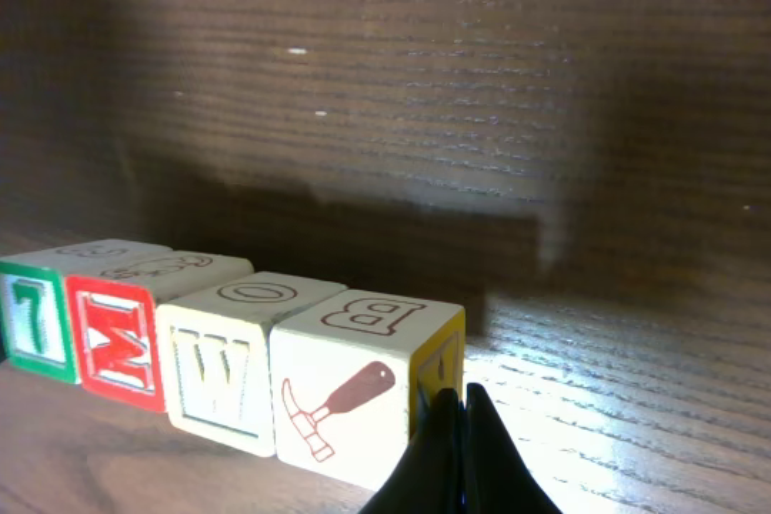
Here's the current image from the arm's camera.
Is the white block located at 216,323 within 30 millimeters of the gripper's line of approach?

no

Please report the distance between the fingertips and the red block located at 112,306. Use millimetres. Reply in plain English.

The gap is 81 millimeters.

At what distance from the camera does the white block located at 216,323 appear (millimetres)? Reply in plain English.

Roughly 92 millimeters from the viewpoint.

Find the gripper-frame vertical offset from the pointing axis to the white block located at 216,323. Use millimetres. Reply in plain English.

The gripper should go 20 millimeters up.

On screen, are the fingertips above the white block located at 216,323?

No.

